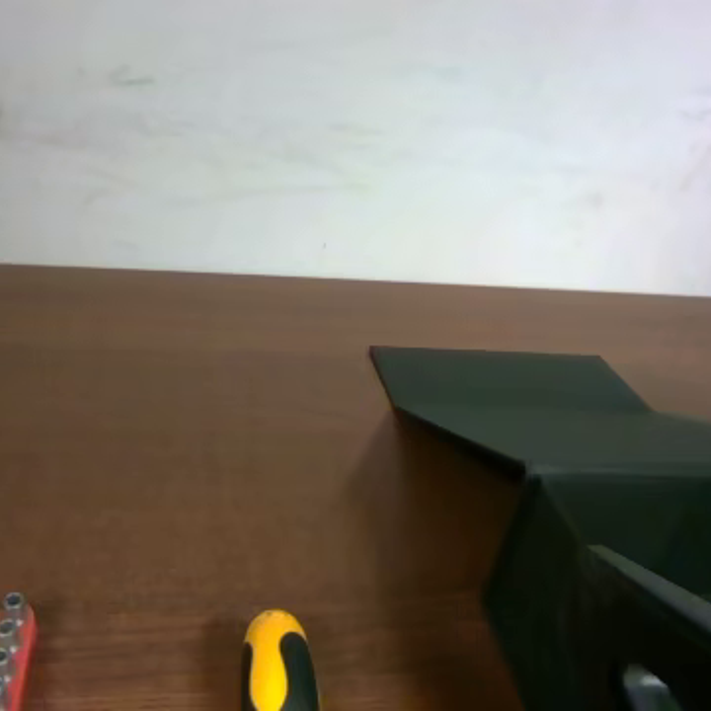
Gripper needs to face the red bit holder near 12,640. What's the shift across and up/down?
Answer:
Adjust 10.1 cm left and 14.1 cm down.
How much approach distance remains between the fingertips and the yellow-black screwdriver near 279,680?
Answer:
Close to 8.7 cm.
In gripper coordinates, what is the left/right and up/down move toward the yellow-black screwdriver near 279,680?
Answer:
Go 0.5 cm right and 13.7 cm down.
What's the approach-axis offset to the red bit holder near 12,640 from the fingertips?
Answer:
Approximately 10.7 cm.
